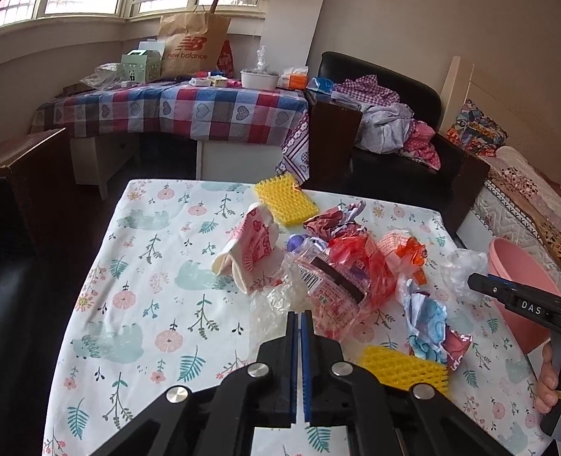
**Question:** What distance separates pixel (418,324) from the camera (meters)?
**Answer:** 0.198 meters

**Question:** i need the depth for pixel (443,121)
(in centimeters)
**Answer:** 136.4 centimeters

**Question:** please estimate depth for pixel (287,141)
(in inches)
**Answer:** 38.1 inches

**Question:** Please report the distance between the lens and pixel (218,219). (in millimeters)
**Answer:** 320 millimeters

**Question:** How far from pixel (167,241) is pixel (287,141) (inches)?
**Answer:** 31.1 inches

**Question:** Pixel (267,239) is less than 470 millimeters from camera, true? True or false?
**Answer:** True

